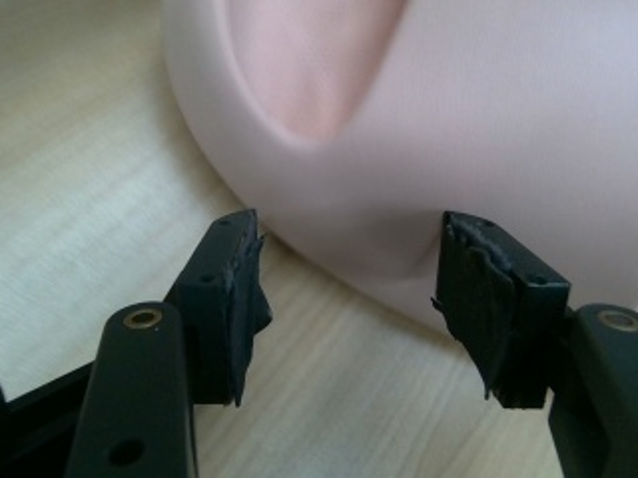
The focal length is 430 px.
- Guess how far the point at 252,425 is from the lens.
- 11.9 centimetres
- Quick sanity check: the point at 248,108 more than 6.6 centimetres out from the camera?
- yes
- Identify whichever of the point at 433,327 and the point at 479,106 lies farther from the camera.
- the point at 433,327
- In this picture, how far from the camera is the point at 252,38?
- 10.6 centimetres
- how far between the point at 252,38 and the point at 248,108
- 2.0 centimetres
